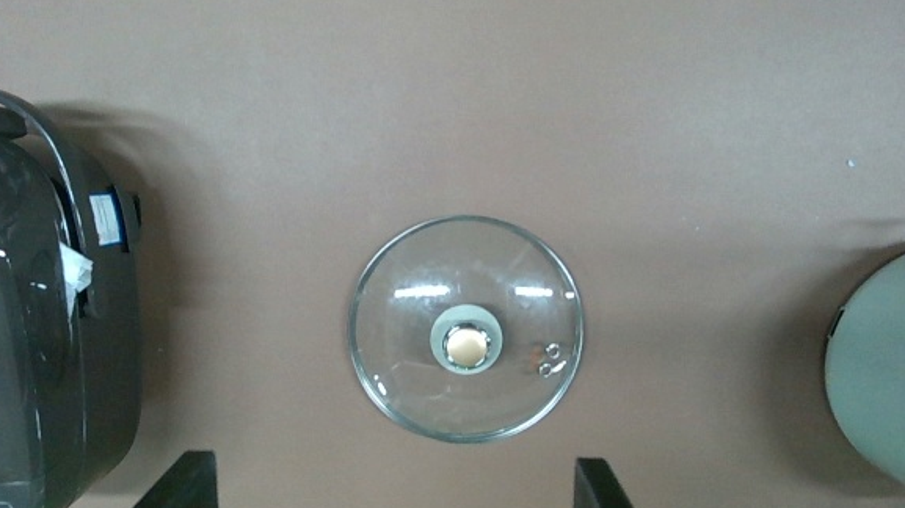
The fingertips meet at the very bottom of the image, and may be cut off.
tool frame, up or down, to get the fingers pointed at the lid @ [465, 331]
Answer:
down
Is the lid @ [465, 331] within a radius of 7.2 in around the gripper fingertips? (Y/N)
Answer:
N
